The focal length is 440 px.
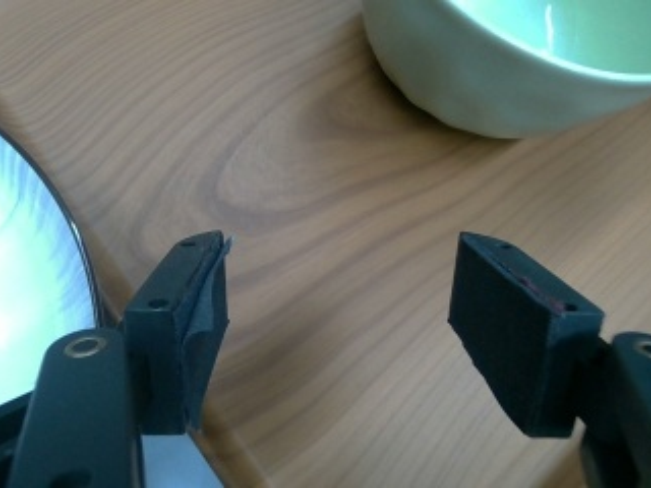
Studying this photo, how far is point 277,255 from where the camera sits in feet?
0.49

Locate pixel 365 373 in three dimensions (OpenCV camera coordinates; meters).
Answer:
(0.013, 0.042, 0.143)

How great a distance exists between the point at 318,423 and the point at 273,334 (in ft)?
0.10

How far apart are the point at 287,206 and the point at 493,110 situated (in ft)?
0.24

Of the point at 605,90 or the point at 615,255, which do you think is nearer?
the point at 605,90

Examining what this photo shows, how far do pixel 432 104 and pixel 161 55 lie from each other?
0.10m

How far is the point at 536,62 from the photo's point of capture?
11.2 cm

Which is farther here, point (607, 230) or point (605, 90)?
point (607, 230)

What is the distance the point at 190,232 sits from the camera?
14.3cm

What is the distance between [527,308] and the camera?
0.08 metres

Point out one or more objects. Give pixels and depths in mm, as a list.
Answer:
- bowl (538, 62): 111 mm

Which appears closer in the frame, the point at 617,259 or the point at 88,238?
the point at 88,238

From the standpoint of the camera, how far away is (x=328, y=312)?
0.15 meters

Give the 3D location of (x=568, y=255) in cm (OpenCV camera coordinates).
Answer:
(9.3, 0.4, 17.5)

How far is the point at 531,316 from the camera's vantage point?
0.250ft

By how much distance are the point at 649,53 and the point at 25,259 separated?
21.2 cm

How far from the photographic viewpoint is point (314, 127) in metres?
0.17

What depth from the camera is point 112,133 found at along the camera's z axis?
14.7cm
